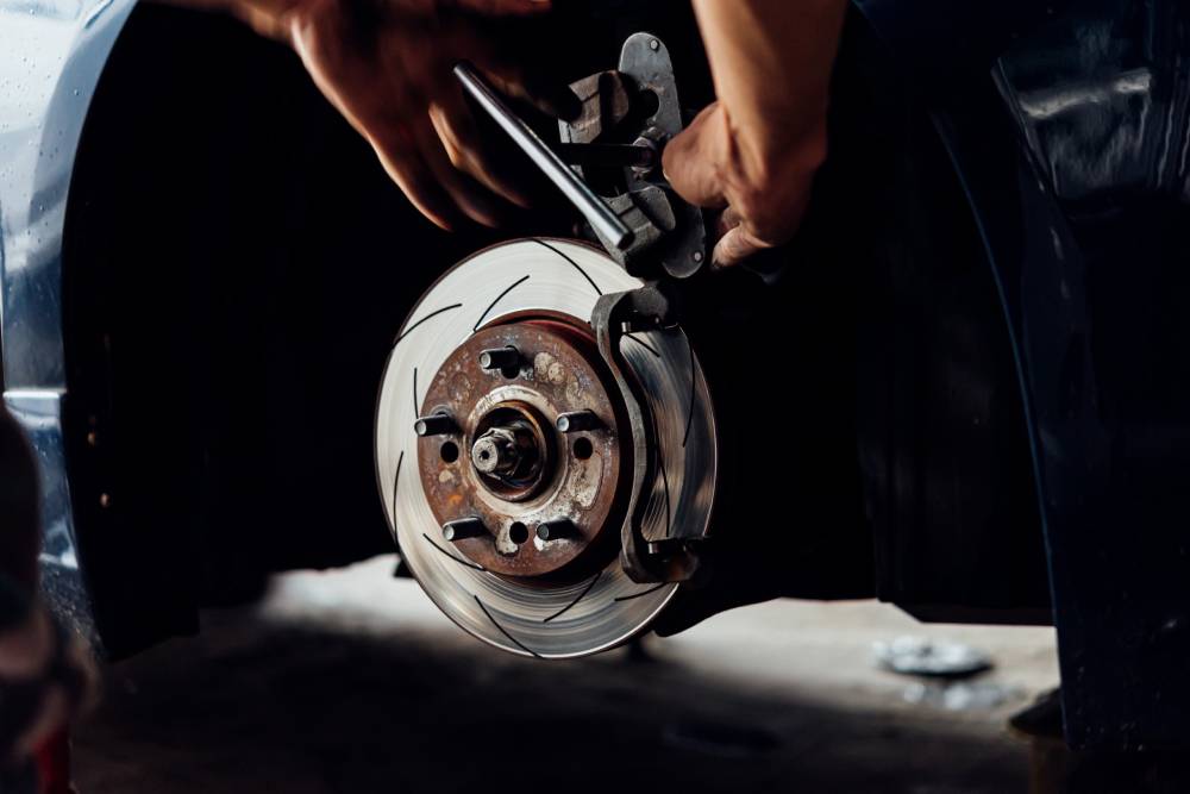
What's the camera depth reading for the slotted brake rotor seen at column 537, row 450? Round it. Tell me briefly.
That's 1.3 metres.
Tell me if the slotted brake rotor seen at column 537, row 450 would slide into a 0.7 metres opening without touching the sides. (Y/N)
Y
